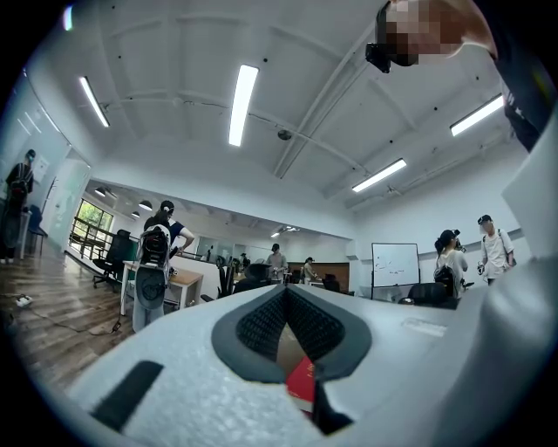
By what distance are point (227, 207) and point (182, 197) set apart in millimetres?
1015

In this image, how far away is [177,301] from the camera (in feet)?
5.85

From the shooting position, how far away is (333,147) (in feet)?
7.86

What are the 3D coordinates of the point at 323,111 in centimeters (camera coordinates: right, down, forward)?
(66.3, -181.2, 172.7)

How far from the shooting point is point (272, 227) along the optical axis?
5521 mm

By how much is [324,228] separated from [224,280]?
2807 mm

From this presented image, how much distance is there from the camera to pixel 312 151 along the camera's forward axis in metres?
2.59

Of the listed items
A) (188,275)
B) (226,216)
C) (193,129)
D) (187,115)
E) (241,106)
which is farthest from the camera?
(226,216)

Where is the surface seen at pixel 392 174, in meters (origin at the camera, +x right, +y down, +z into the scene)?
(2.584, -1.117, 2.447)

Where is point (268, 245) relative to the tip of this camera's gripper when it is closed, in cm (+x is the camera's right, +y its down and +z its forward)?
(-58.9, 98.0, 544.3)

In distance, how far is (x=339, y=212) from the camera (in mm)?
3947

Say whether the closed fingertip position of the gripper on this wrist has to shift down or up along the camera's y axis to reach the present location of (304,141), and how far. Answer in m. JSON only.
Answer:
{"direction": "up", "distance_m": 1.598}

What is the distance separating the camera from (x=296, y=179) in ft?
11.80

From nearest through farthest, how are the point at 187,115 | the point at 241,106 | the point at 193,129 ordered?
the point at 241,106 < the point at 187,115 < the point at 193,129

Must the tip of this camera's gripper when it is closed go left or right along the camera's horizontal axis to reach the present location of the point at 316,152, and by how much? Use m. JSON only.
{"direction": "right", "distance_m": 0.716}

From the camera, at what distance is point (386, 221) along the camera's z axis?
3064 millimetres

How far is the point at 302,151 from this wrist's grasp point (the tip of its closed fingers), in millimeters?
2818

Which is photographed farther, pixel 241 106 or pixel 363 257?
pixel 363 257

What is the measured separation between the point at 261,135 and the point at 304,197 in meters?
1.92

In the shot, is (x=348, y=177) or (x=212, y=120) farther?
(x=348, y=177)

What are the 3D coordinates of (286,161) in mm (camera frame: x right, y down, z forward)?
(93, -1430, 2974)

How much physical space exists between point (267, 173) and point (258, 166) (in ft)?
0.98

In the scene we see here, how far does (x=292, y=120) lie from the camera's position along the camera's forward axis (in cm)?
205.3

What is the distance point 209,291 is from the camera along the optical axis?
212.0 cm

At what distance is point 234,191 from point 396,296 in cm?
440.5

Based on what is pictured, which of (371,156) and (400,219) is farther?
(400,219)

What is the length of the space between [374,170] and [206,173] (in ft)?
13.11
